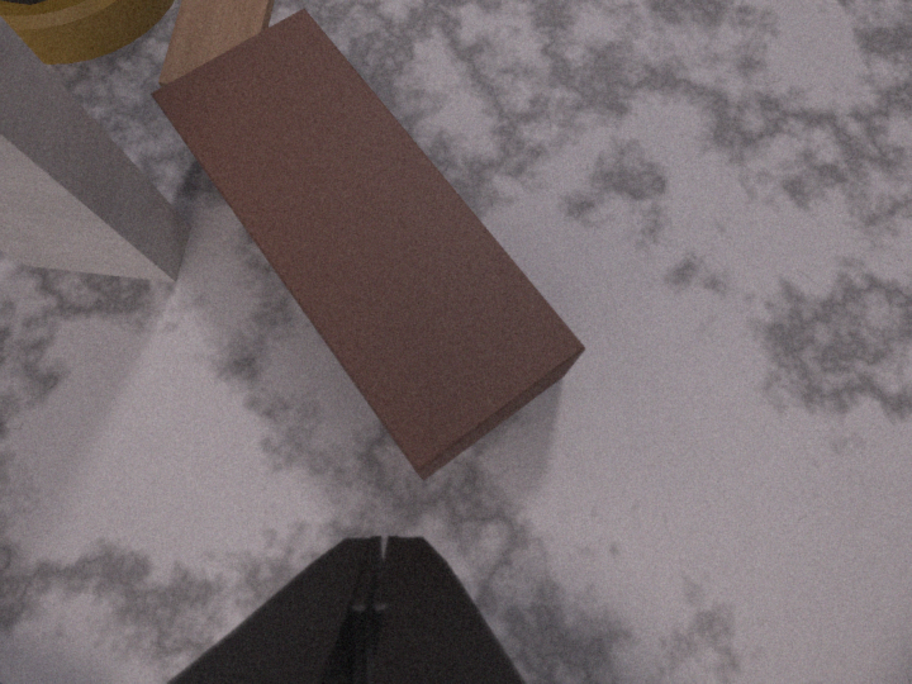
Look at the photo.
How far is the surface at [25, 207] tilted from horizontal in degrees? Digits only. 90
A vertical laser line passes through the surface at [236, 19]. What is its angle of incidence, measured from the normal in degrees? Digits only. 0
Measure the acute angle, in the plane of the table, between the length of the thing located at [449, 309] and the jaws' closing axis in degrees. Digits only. 55
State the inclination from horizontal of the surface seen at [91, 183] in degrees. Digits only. 90
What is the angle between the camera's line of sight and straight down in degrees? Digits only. 16
